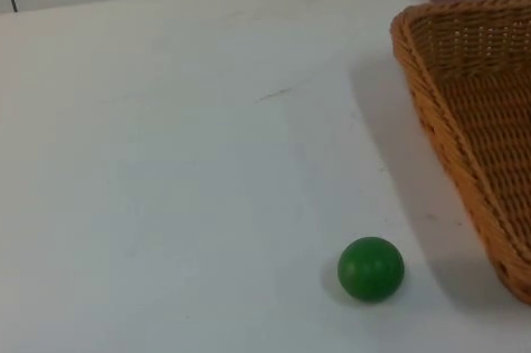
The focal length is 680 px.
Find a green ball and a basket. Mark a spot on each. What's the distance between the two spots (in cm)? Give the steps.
Green ball: pixel (371, 268), depth ≈ 45.0 cm
Basket: pixel (479, 59), depth ≈ 61.1 cm
Difference in the image plane ≈ 22.3 cm
Depth difference = 61.1 - 45.0 = 16.1 cm
Distance = √(difference in the image plane² + depth difference²) = √(22.3² + 16.1²) = 27.5 cm
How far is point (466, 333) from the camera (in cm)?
45.4
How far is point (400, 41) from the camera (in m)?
0.573
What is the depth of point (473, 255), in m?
0.496
